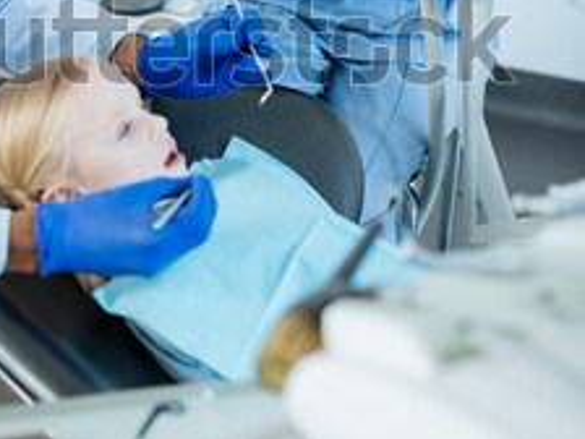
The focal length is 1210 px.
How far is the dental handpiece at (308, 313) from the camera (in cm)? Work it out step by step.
Opposite edges: (381, 234), (257, 368)
Real size: about 10.3 cm
Size in the image = sqrt((381 - 257)^2 + (368 - 234)^2) = 183 px
Depth = focal length * real size / size in the image = 1210 * 10.3 / 183 = 68.1 cm
